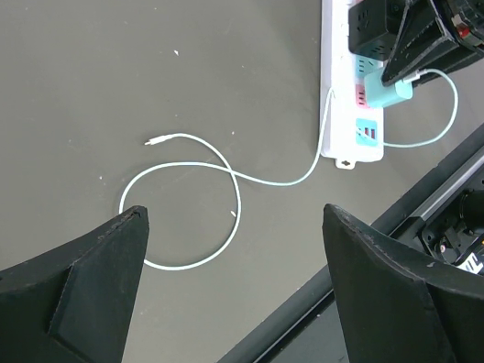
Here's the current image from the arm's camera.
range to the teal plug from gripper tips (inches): 13
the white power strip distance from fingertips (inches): 13
